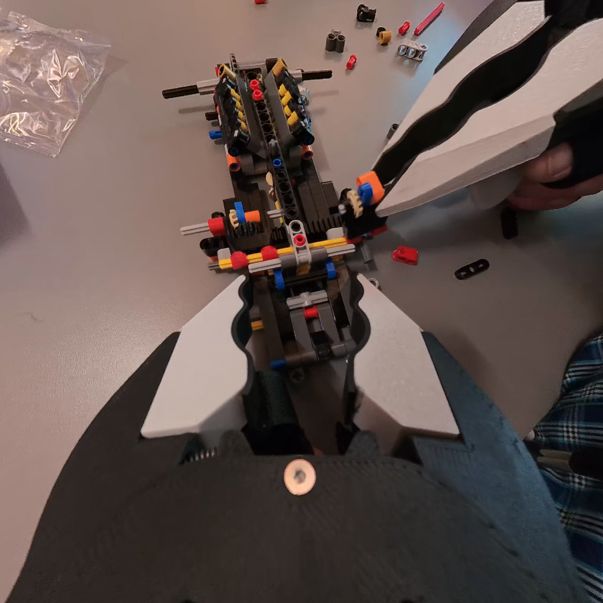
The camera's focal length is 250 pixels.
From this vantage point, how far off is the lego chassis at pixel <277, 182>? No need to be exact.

Around 0.14 meters.

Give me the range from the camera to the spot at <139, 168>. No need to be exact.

Around 0.17 meters.

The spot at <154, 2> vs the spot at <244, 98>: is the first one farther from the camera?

Yes.

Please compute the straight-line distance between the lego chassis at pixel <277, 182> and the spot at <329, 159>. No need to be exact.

Around 0.07 meters.

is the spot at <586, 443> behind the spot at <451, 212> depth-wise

No.

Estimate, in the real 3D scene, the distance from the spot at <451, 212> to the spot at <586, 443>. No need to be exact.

Around 0.15 meters.

